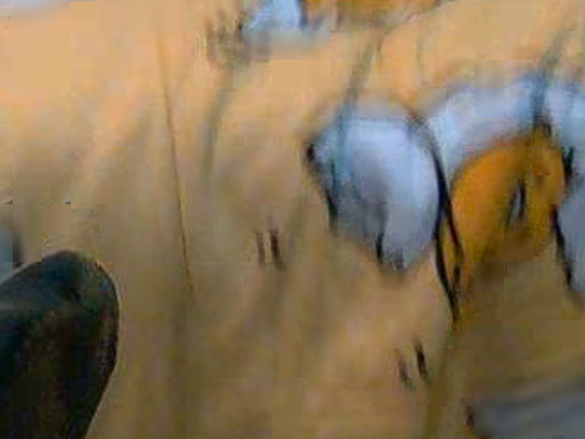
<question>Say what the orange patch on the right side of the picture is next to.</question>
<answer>A pale blue-white shape</answer>
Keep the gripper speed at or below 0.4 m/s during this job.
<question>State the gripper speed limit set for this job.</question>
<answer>0.4 m/s</answer>
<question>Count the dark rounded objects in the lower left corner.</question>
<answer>There is one dark rounded object there.</answer>
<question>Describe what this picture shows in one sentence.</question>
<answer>A blurry close-up of a tan, fabric-like surface with pale blue-white and orange patterned shapes outlined in dark lines, and a dark rounded object at the lower left edge.</answer>
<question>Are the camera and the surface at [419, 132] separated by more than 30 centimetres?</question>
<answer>yes</answer>
